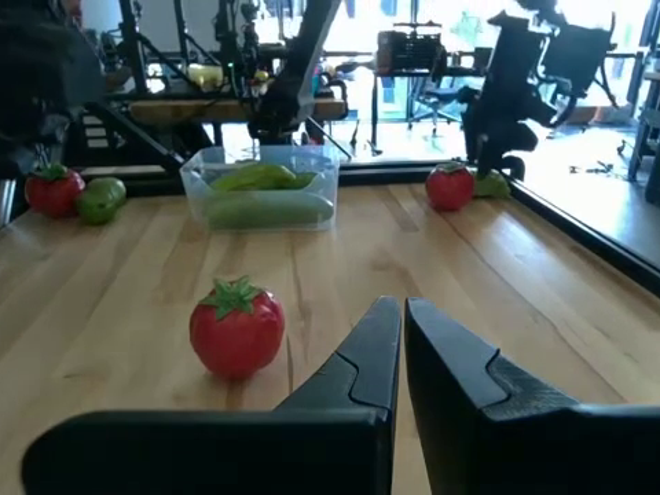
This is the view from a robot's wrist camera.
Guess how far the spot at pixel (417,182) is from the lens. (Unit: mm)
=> ~768 mm.
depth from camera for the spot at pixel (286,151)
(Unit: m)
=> ~0.668 m.
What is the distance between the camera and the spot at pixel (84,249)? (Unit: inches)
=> ~21.8 in.
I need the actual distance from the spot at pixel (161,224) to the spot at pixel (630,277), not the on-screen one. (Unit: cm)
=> ~57.3 cm.
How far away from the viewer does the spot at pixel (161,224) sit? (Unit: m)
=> ~0.622 m.
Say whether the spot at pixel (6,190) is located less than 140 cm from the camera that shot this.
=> Yes.
